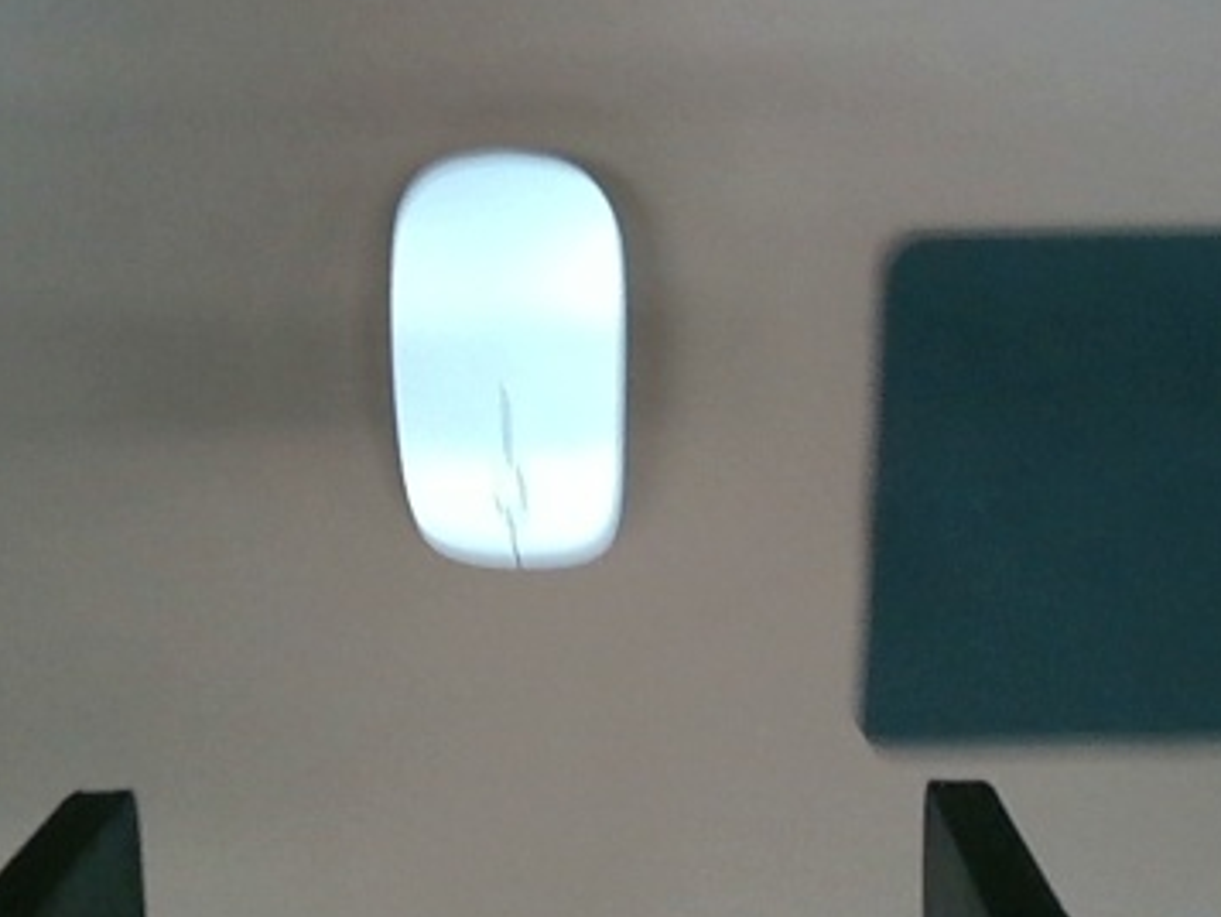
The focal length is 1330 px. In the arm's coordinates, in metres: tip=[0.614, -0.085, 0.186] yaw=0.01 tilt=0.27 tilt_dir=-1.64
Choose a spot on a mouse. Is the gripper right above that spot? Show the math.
Mouse: pixel (514, 360)
Going straight down, the gripper lands at: (594, 296)
Gap right in the picture: about -0.021 m
Gap up in the picture: about -0.017 m
Picture right, in the arm's axes = (cos(yaw), sin(yaw)) = (cos(0.01), sin(0.01)) = (1.000, 0.010)
Picture up, in the arm's axes = (-sin(yaw), cos(yaw)) = (-0.010, 1.000)
Move = gap right * picture right + gap up * picture up = -0.021 * (1.000, 0.010) + (-0.017) * (-0.010, 1.000) = (-0.021, -0.017) m
Target = tip + move = (0.614, -0.085) + (-0.021, -0.017) = (0.593, -0.102) m
Length of the move = sqrt((-0.021)^2 + (-0.017)^2) = 0.027 m
Lined up (within 0.02 m)? 0.027 >= 0.02, so no
